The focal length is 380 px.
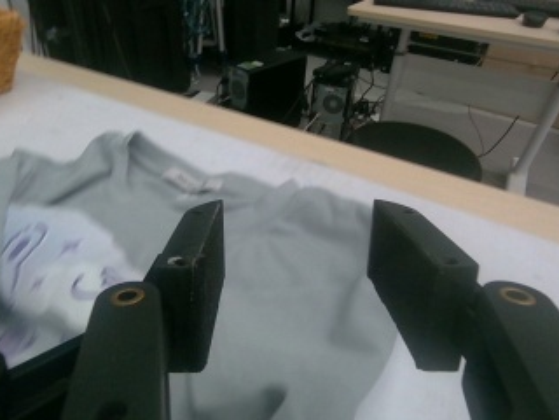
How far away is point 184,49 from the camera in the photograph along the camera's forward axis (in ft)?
6.93

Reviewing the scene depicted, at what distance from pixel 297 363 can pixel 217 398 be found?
46 mm

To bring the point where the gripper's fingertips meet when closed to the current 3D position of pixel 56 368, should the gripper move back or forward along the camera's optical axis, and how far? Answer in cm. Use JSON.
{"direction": "back", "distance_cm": 5.3}

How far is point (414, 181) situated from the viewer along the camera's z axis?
1.246ft

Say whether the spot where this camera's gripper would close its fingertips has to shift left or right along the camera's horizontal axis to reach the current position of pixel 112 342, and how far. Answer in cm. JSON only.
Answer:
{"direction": "left", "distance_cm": 3.0}

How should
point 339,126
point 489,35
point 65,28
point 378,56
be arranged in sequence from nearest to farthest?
point 489,35
point 65,28
point 339,126
point 378,56

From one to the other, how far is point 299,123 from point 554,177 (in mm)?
1132

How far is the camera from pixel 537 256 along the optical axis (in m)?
0.28

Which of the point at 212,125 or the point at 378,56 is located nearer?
the point at 212,125

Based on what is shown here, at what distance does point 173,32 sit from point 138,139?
6.288ft

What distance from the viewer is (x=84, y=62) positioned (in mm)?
1289

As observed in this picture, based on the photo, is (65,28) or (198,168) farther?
(65,28)

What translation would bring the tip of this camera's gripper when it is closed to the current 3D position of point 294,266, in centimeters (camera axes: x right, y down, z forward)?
(0.6, 3.2, 14.2)

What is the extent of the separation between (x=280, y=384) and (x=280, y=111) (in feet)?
5.42

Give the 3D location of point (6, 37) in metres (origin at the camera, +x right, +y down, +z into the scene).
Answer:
(-0.306, -0.193, 0.409)

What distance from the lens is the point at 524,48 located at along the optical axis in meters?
1.01

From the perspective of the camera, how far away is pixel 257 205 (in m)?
0.30

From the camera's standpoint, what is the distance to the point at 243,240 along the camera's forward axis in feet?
0.89

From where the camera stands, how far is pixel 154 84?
77.43 inches

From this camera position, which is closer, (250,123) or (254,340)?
(254,340)

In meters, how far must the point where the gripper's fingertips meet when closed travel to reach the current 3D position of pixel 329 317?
0.13

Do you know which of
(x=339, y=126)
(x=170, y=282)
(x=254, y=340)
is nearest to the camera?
(x=170, y=282)

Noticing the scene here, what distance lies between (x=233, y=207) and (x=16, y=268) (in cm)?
14.9

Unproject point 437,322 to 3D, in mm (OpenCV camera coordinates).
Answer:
(30, 21, 73)

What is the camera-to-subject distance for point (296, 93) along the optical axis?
1.78m

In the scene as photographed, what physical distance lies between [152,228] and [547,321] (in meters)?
0.25

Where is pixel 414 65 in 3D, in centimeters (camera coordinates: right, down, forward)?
(54.5, -58.3, 155.1)
